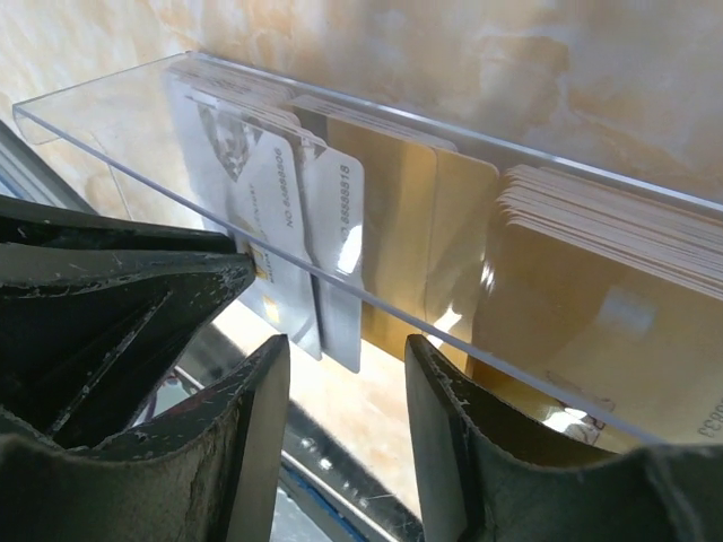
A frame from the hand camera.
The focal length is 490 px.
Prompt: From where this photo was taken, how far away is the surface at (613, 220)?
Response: Somewhere near 9.4cm.

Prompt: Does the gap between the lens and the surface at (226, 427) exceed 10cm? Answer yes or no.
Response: No

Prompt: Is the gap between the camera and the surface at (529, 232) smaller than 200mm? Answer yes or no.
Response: Yes

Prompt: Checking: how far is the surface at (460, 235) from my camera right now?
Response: It's about 12.2cm away.

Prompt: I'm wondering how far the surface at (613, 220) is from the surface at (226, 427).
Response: Best guess: 8.0cm.

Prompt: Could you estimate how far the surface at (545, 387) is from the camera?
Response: That's 11.1cm.

